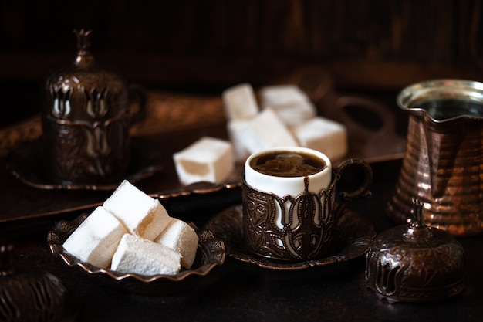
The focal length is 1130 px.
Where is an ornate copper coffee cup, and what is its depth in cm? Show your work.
Position in the image: (298, 215)
Opposite edges: (245, 241), (370, 177)
Apparent size = √((370 - 245)² + (241 - 177)²) = 140 px
Actual size ≈ 8.8 cm
Distance = focal length × actual size / apparent size = 1130 × 8.8 / 140 = 71.0 cm
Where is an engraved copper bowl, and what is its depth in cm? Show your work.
Position in the image: (138, 281)
Opposite edges: (52, 252), (221, 264)
Apparent size = √((221 - 52)² + (264 - 252)²) = 169 px
Actual size ≈ 10.1 cm
Distance = focal length × actual size / apparent size = 1130 × 10.1 / 169 = 67.5 cm
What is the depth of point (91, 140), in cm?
80.1
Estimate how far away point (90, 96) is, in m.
0.791
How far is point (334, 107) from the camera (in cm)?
100.6
